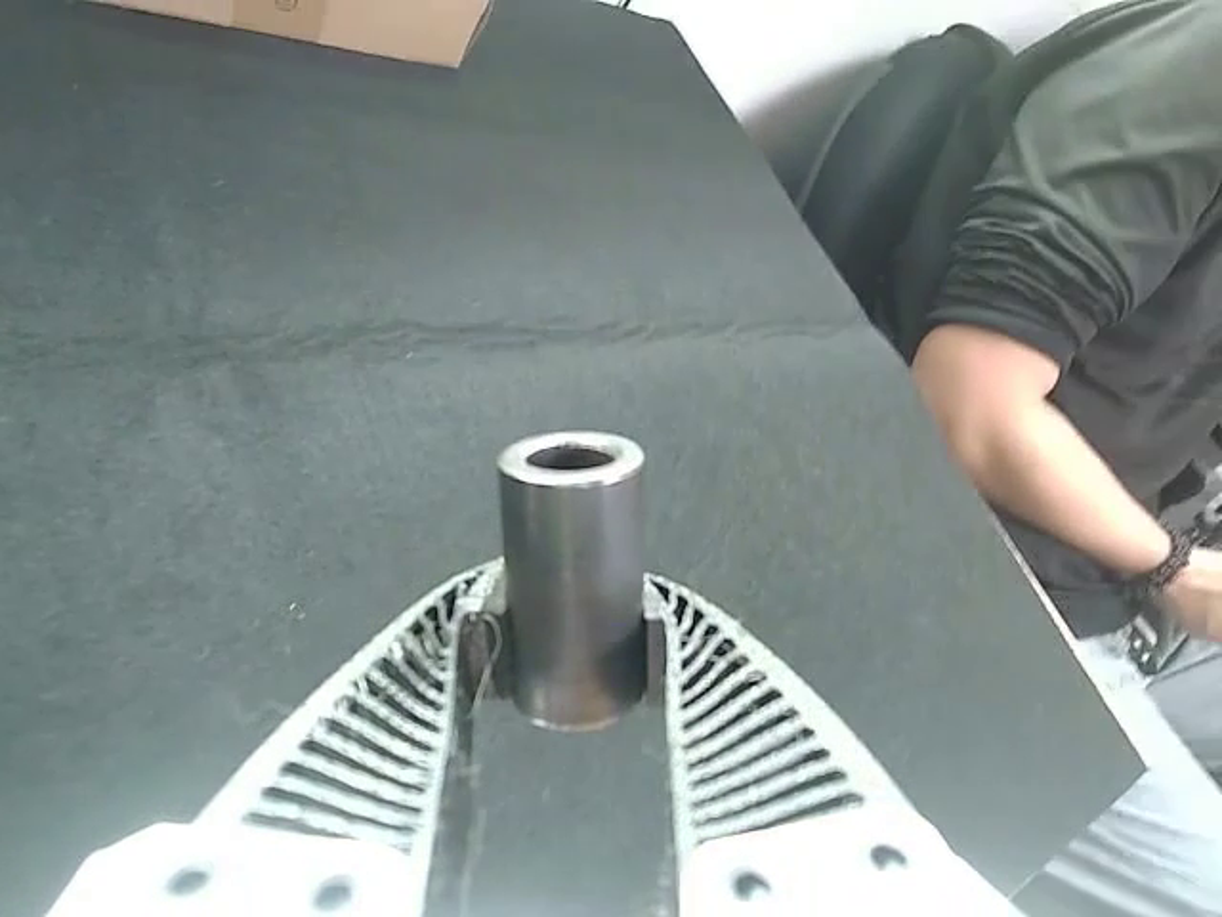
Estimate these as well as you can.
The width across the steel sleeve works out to 0.019 m.
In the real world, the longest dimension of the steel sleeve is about 0.043 m.
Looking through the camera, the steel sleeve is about 0.116 m away.
